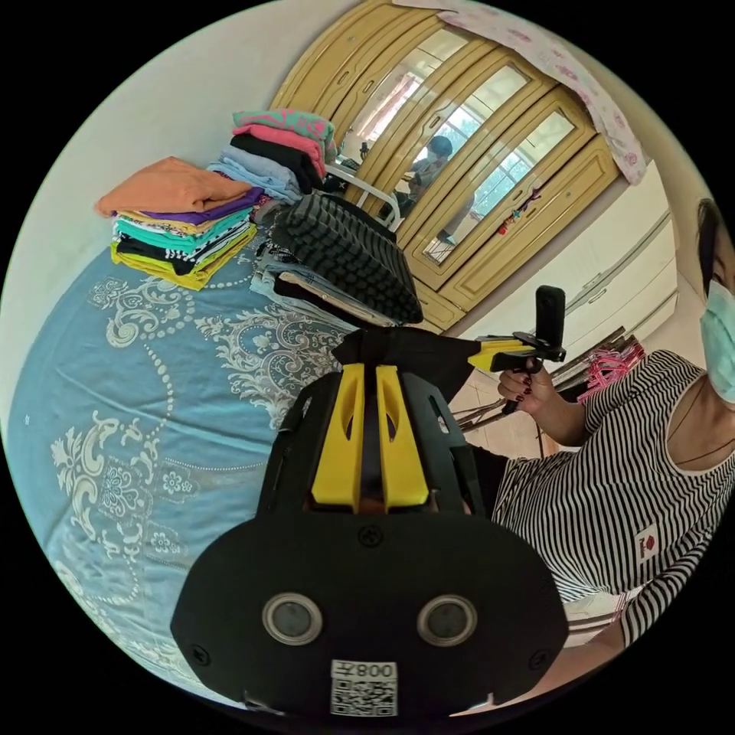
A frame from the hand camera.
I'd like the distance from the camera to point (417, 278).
147.0 cm.
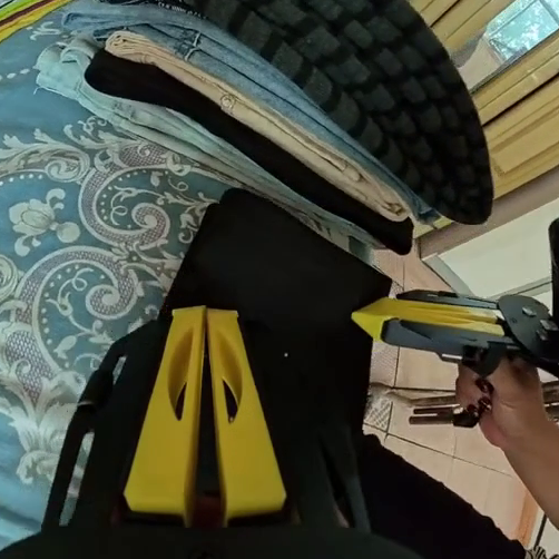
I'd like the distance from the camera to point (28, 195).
19.9 cm.
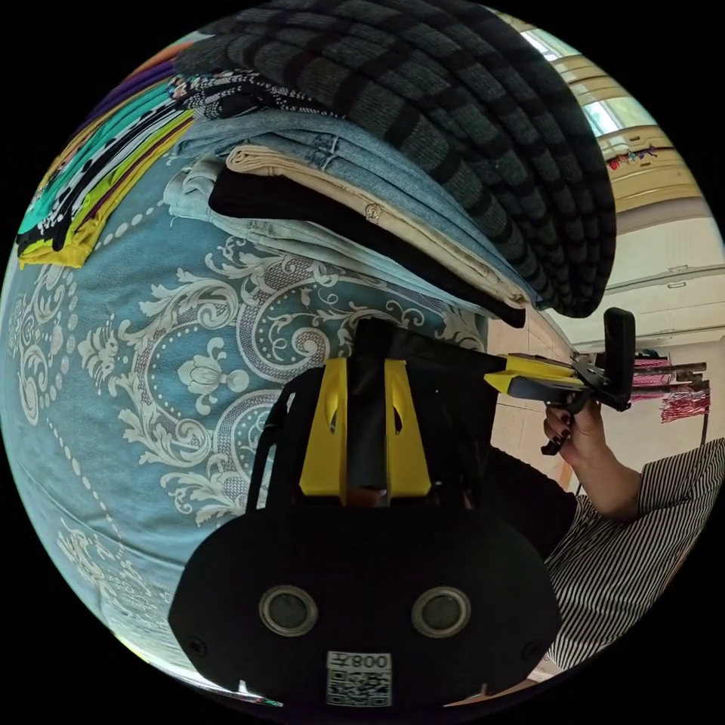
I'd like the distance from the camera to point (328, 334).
19.6 cm.
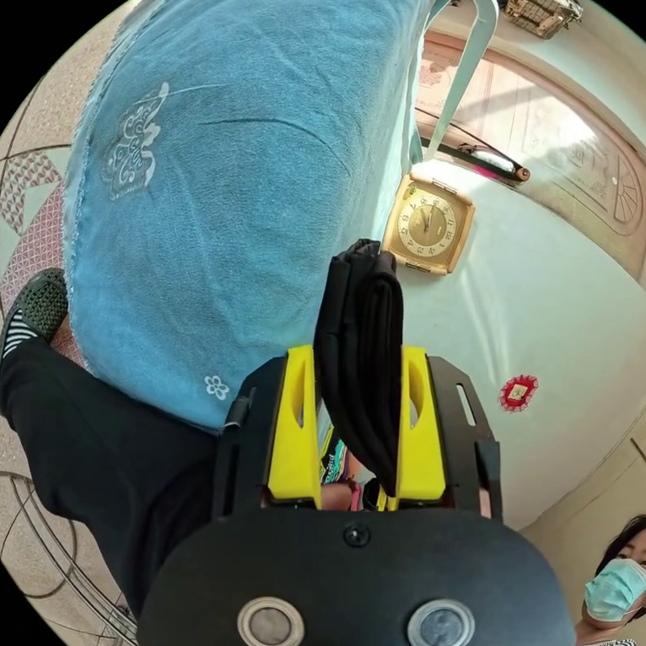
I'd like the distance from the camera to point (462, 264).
107.9 cm.
